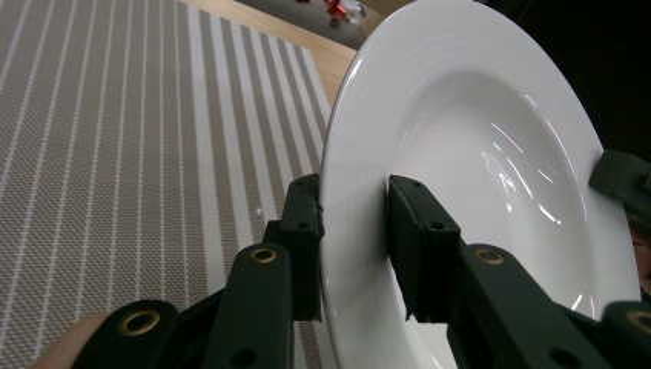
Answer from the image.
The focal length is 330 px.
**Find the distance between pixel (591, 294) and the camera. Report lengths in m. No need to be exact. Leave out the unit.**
0.17

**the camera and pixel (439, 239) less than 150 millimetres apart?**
yes

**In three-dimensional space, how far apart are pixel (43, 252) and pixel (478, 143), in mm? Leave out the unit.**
230

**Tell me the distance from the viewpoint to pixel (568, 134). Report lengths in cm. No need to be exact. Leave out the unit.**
18

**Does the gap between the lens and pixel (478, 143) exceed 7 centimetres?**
yes

